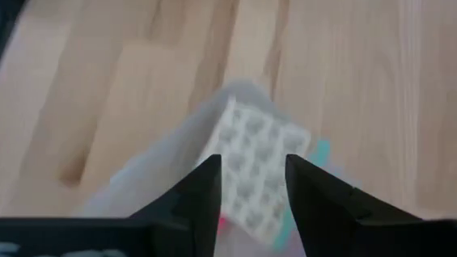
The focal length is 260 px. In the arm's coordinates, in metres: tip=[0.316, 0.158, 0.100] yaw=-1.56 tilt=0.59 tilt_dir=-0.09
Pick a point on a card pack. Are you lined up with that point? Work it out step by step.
Card pack: at (255, 154)
Going straight down, the gripper lands at: (236, 169)
Gap right in the image ≈ 0.012 m
Gap up in the image ≈ 0.011 m
Image right, in the arm's axes = (cos(yaw), sin(yaw)) = (cos(-1.56), sin(-1.56)) = (0.011, -1.000)
Image up, in the arm's axes = (-sin(yaw), cos(yaw)) = (1.000, 0.011)
Move = gap right × image right + gap up × image up = 0.012 × (0.011, -1.000) + 0.011 × (1.000, 0.011) = (0.011, -0.012) m
Target = tip + move = (0.316, 0.158) + (0.011, -0.012) = (0.327, 0.146) m
Length of the move = √(0.011² + (-0.012)²) = 0.016 m
Lined up (within 0.02 m)? 0.016 < 0.02, so yes
